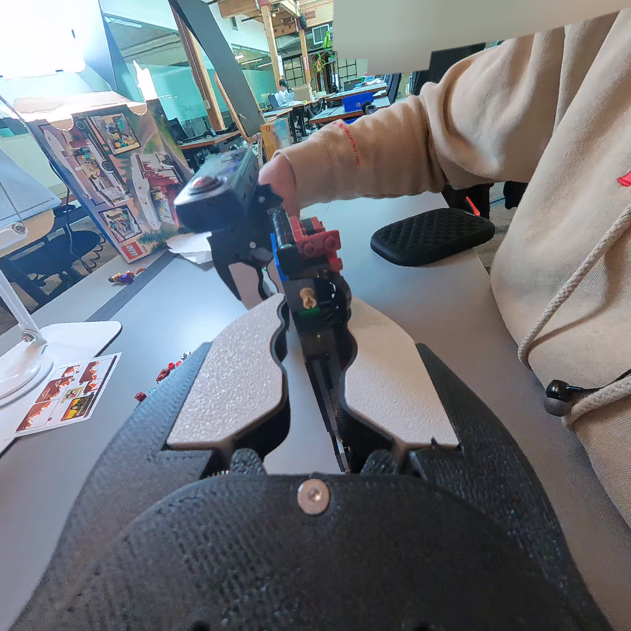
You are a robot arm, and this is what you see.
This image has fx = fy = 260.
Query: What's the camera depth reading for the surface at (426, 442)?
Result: 6.3 cm
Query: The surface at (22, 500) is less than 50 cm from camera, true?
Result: yes
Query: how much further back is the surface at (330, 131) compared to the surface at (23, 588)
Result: 11.8 cm
